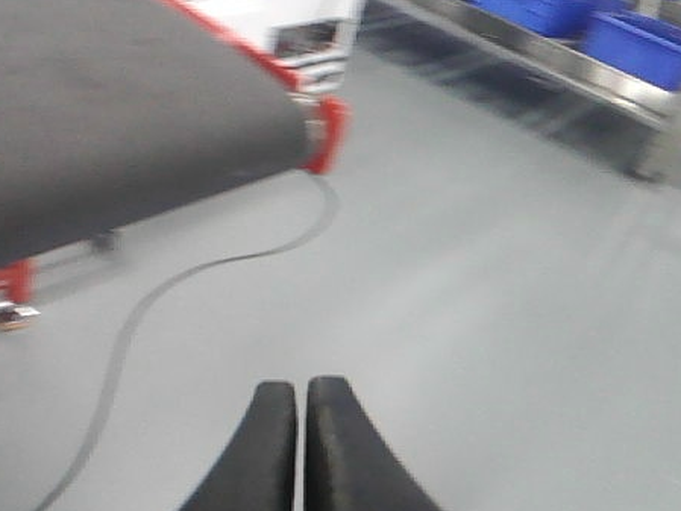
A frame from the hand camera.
- the depth at the spot at (11, 193), in m? Digits only.
= 0.54
- What is the depth value of the spot at (672, 328), in m? Digits only.
= 2.14
- Estimate the camera's range to the spot at (545, 310). [m] Digits only.
= 2.05
- I need the actual distance from the spot at (545, 310) to the spot at (146, 388), not the on-screen one. [m] Digits only.
= 1.11
- Estimate depth: the spot at (407, 150). [m] Digits only.
= 2.64
